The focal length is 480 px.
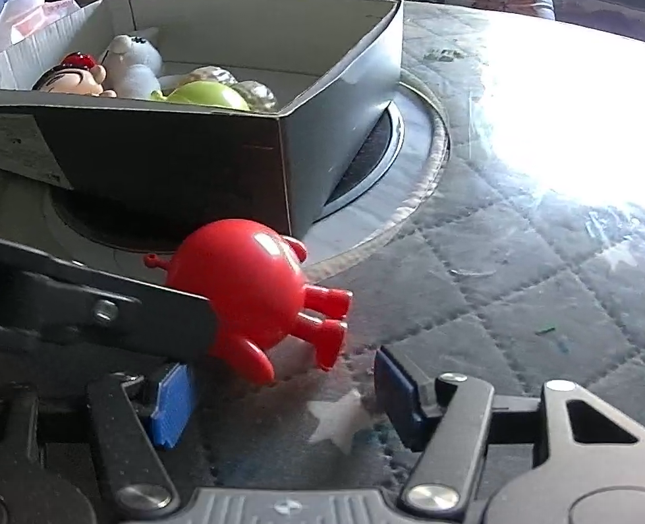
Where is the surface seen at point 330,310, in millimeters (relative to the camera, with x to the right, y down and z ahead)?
(3, 16, 161)

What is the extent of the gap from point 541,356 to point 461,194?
103mm

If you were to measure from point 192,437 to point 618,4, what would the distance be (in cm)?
187.7

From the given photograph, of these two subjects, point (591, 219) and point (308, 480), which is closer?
point (308, 480)

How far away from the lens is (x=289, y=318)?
14.2 centimetres

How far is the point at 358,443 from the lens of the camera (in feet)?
0.517

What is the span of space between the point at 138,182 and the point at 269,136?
0.280 ft

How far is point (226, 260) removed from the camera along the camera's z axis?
0.140 m

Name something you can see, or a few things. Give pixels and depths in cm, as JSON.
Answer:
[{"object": "quilted grey table cover", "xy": [618, 274], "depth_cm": 20.1}]

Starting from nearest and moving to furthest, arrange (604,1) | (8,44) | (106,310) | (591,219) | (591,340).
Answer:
(106,310), (591,340), (591,219), (8,44), (604,1)

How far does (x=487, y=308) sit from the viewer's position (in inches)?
7.64

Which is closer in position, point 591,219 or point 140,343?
point 140,343

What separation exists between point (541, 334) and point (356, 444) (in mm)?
86

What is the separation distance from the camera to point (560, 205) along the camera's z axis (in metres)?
0.237

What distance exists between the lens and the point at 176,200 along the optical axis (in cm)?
23.2

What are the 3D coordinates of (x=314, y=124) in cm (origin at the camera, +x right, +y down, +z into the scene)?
(-0.3, -5.9, 20.4)

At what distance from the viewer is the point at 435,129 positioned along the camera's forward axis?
0.986ft

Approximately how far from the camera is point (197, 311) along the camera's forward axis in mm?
136
